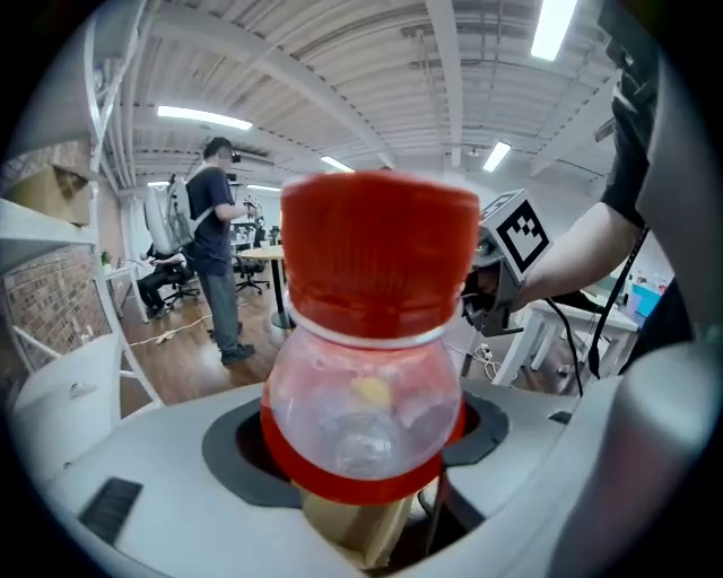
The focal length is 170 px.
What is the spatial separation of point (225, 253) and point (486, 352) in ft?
6.999

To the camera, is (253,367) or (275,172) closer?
(253,367)

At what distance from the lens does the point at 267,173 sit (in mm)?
3777

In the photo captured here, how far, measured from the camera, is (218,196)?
0.807 m

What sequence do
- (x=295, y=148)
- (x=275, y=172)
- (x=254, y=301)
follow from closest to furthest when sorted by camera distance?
1. (x=254, y=301)
2. (x=295, y=148)
3. (x=275, y=172)

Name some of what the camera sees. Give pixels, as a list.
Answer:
- bottle [368, 373]

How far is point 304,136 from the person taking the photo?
2725mm

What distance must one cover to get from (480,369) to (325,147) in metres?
4.727

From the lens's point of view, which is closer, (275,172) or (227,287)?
(227,287)

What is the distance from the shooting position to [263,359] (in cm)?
113.2

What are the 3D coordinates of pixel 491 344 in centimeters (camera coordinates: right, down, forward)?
(118.0, 55.2, 131.1)

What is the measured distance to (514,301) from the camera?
0.489 feet

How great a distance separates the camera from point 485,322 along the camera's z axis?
167 mm

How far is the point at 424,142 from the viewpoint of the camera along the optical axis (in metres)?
2.901

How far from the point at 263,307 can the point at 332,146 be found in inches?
145.24

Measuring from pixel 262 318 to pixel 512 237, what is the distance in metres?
2.057

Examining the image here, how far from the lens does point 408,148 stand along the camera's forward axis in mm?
3239

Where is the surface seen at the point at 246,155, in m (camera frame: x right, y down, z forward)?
(-2.675, -2.987, 2.897)
